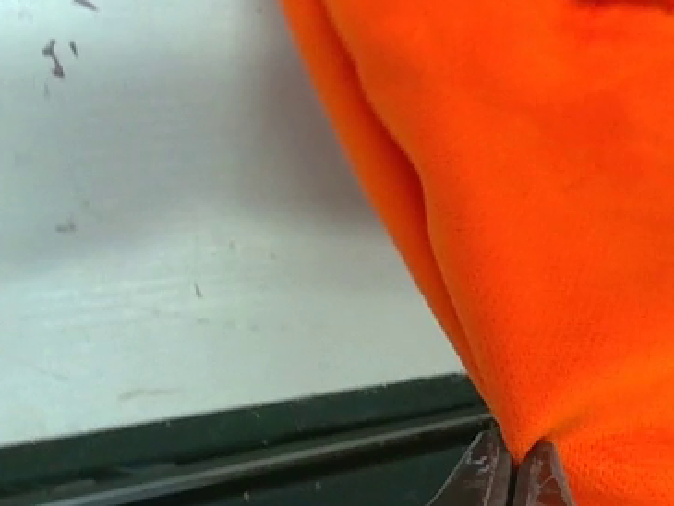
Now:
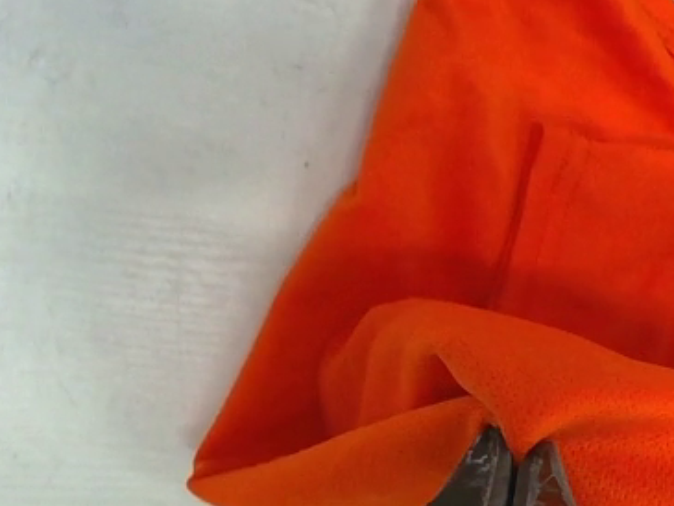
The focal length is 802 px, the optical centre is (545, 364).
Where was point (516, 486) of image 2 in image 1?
on the gripper
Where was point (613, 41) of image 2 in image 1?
out of view
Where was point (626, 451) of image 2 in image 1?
moved
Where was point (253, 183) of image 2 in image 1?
out of view
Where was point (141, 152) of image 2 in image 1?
out of view
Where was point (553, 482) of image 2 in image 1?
on the gripper
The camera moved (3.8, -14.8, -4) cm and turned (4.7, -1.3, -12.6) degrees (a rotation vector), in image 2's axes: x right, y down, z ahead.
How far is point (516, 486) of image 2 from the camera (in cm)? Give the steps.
Same point in image 1: it moves with the camera, so can't triangulate
Depth ≈ 11.6 cm
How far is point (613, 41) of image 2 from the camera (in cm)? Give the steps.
Same point in image 1: out of view, so can't triangulate
Depth ≈ 24.7 cm
